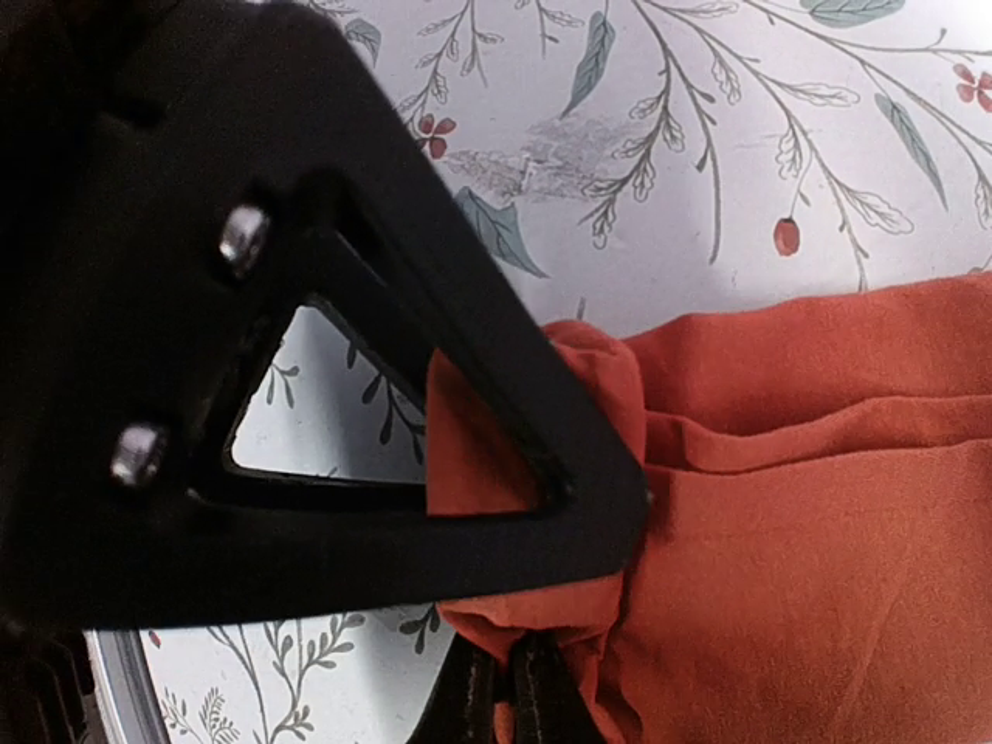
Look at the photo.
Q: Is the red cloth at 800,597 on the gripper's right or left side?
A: right
